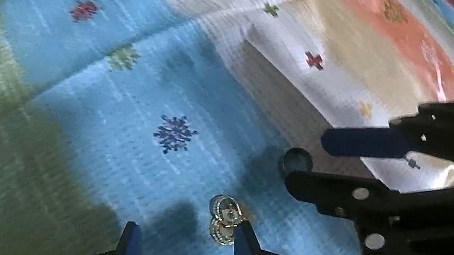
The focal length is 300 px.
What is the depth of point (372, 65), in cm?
22.8
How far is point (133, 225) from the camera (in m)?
0.118
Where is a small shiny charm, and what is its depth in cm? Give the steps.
Position in the image: (226, 213)
Edges: (227, 196), (227, 245)
Span in the image = 245 - 196 = 49 px
Actual span ≈ 2.7 cm
Distance from the camera = focal length * actual span / span in the image = 300 * 2.7 / 49 = 16.5 cm
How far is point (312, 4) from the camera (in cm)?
24.3
